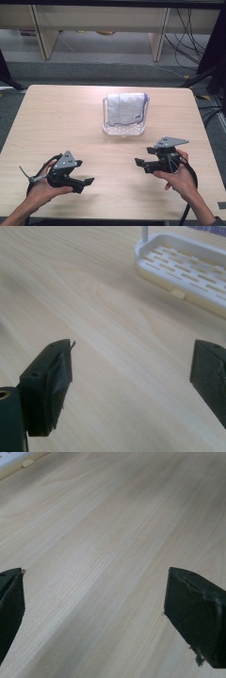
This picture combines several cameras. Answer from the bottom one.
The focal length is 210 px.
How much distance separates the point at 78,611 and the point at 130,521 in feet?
0.381

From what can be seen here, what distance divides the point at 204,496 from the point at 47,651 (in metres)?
0.256

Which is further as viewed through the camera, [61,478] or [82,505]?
[61,478]

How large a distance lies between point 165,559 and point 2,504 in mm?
174

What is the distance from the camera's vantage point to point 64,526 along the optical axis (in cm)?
19.9

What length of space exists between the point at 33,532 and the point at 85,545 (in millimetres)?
51

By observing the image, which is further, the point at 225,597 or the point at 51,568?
the point at 51,568

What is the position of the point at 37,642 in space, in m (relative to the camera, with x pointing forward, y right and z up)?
(0.133, -0.051, -0.053)

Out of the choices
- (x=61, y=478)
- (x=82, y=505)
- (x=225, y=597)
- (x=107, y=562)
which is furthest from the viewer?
(x=61, y=478)

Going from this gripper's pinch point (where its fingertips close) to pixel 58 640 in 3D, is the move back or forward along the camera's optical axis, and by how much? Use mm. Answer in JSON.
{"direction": "forward", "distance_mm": 24}

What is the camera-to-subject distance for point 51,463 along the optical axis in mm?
257

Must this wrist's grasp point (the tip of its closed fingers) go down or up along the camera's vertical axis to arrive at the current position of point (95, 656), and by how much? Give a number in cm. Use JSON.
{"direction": "down", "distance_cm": 5.5}

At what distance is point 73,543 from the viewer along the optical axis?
189mm

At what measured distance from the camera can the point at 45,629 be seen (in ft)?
0.458

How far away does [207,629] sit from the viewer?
0.254 ft

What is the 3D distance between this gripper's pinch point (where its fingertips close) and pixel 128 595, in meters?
0.063

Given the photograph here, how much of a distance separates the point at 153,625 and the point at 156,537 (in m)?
0.094

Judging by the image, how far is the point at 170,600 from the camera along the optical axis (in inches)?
3.83

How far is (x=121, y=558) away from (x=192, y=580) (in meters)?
0.107

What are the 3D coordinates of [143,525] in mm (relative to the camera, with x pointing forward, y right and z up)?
(222, 31, 41)

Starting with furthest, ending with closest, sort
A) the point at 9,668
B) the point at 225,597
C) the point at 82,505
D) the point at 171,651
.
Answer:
the point at 82,505 → the point at 171,651 → the point at 9,668 → the point at 225,597

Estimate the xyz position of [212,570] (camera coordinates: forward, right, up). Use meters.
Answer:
(0.206, 0.090, -0.005)

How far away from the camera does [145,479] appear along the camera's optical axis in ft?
0.897

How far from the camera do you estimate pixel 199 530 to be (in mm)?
236

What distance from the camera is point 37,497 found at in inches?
8.48

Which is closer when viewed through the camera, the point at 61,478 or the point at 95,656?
the point at 95,656

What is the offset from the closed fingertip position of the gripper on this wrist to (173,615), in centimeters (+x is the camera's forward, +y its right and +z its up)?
(-1.8, 3.6, -1.5)
